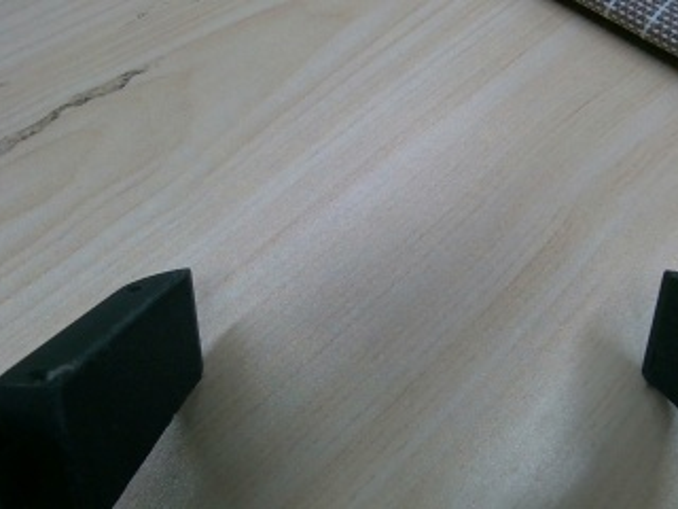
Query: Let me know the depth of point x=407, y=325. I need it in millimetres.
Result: About 102 mm from the camera.
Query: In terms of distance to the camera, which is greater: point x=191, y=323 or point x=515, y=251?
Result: My answer is point x=515, y=251.
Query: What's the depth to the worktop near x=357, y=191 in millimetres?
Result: I'd say 119 mm.
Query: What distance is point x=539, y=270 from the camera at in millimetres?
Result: Close to 106 mm.
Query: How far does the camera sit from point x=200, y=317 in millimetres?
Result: Roughly 107 mm from the viewpoint.
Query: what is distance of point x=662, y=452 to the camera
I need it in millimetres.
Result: 86 mm, roughly.
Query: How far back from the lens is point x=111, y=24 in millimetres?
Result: Maybe 155 mm.
